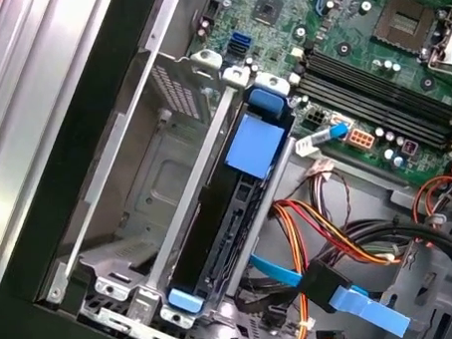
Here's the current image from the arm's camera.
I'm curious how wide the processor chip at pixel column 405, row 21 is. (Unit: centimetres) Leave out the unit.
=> 4.2
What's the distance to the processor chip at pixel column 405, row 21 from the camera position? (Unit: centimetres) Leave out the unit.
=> 32.4
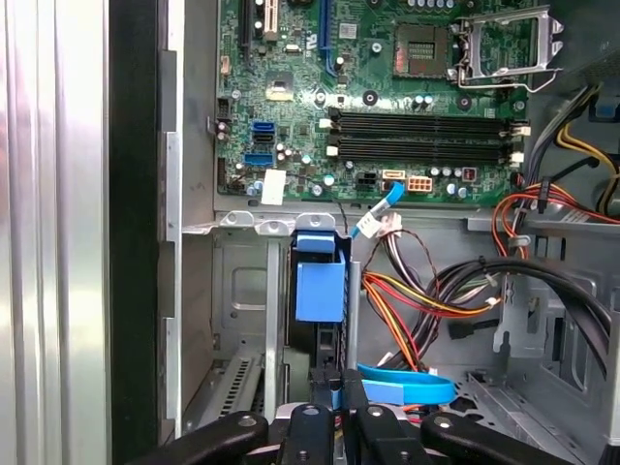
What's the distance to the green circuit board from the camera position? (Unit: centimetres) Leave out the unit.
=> 29.9
